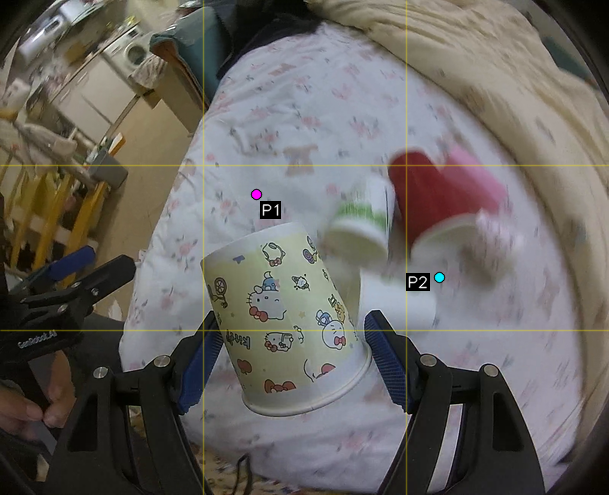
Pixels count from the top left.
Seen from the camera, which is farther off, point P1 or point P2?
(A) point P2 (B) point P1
B
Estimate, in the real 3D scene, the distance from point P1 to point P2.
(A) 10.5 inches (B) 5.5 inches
A
